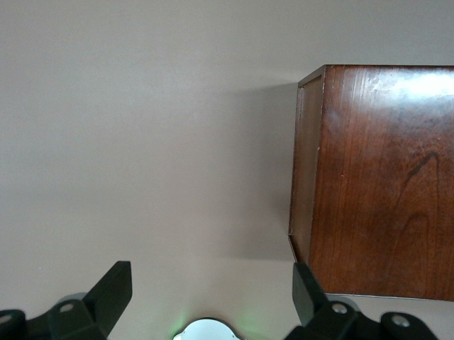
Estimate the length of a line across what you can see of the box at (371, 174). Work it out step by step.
True size ≈ 33.9 cm
Opposite edges: (371, 66), (371, 295)
Size in the image = 295 - 66 = 229 px
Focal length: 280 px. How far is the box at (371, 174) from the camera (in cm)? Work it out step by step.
Depth = focal length * true size / size in the image = 280 * 33.9 / 229 = 41.4 cm
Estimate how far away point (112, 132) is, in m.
0.623
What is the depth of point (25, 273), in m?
0.716
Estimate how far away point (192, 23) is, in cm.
56.2
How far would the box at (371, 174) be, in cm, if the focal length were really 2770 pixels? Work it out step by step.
Depth = focal length * true size / size in the image = 2770 * 33.9 / 229 = 410.1 cm
